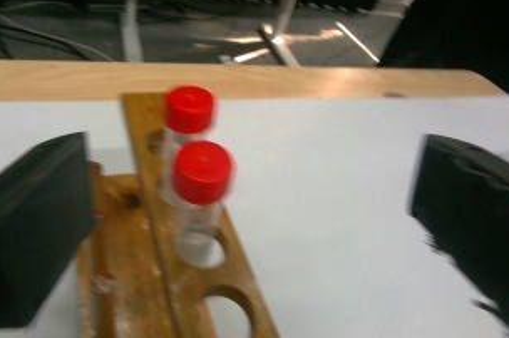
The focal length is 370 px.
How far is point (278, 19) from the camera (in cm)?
179.8
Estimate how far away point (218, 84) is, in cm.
43.0
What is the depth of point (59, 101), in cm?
35.2
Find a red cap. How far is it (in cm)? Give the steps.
Pixel: (203, 161)
Edge pixels: (200, 205), (205, 141)
Apparent size = √((205 − 200)² + (205 − 141)²) = 64 px
Real size ≈ 2.2 cm
Depth = focal length × real size / apparent size = 370 × 2.2 / 64 = 12.7 cm
